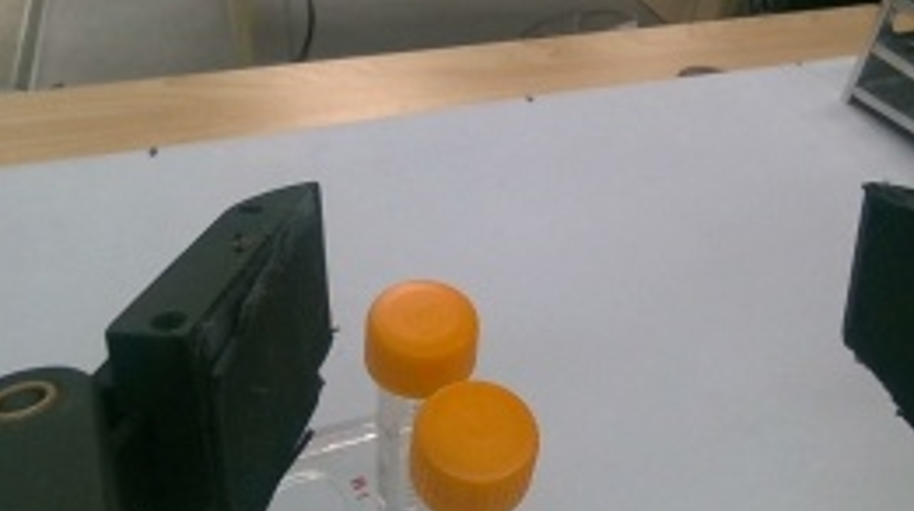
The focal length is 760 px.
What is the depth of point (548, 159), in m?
0.392
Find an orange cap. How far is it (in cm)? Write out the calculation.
Pixel: (471, 456)
Edge pixels: (411, 453), (537, 453)
Size in pixels = 537 - 411 = 126 px
Actual size ~ 2.0 cm
Distance from the camera = focal length * actual size / size in pixels = 760 * 2.0 / 126 = 12.1 cm
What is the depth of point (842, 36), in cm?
58.7
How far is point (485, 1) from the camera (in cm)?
209.8
